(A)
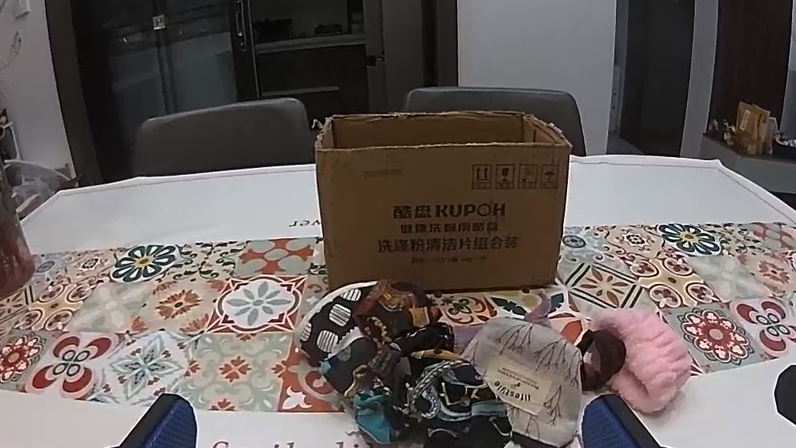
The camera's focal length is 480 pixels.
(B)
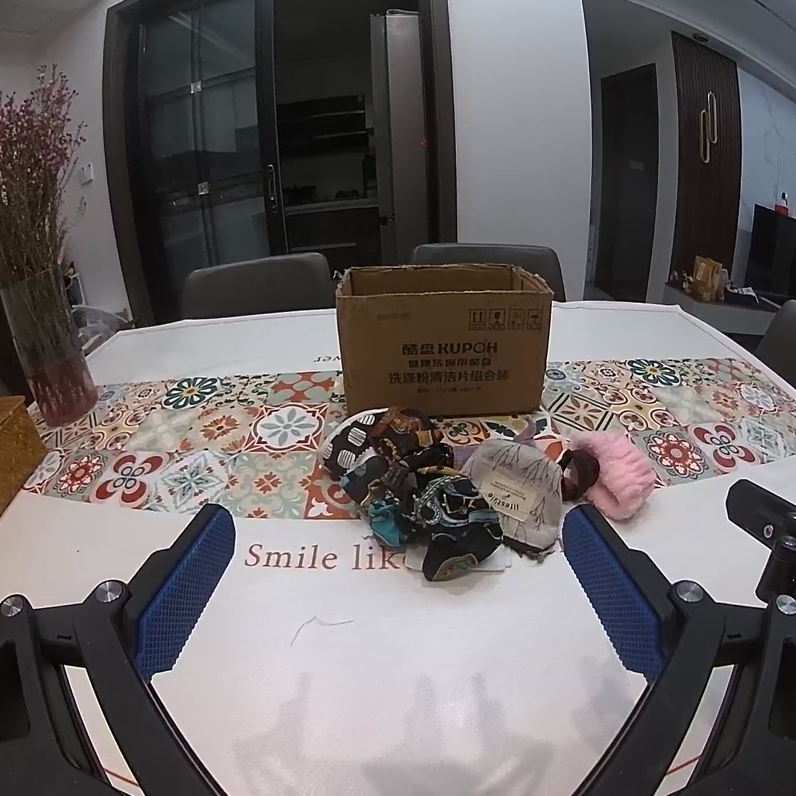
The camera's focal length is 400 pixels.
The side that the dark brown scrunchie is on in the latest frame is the right.
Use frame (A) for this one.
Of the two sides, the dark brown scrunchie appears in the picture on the right.
